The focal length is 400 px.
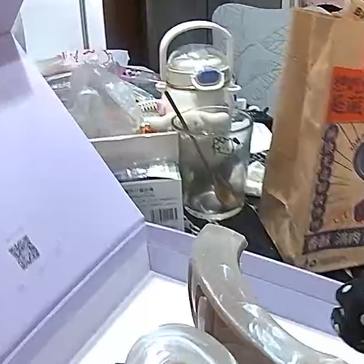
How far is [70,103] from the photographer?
43.5 centimetres

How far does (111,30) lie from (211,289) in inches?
154.21

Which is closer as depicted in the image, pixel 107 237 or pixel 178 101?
pixel 107 237

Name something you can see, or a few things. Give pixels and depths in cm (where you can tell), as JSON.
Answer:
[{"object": "brown paper bag", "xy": [359, 161], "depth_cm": 31.3}, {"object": "glass", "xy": [215, 167]}, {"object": "open lilac box", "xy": [65, 337], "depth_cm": 27.8}]

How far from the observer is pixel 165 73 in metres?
0.500

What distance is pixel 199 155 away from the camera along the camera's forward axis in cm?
46.6

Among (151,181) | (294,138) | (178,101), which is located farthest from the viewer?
(178,101)

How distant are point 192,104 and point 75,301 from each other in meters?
0.284

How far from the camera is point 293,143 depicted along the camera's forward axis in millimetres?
330

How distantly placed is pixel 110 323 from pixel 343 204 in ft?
0.740

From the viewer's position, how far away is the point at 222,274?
0.118 m

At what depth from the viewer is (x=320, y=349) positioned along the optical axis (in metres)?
0.283

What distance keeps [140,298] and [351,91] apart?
0.247 metres

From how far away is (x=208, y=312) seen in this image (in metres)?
0.113

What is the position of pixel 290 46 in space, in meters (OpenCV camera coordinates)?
(0.085, -0.115, 0.310)

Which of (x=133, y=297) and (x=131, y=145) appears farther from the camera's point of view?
(x=131, y=145)

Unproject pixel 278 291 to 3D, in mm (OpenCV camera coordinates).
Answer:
(77, 87, 307)

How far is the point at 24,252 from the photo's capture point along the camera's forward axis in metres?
0.268
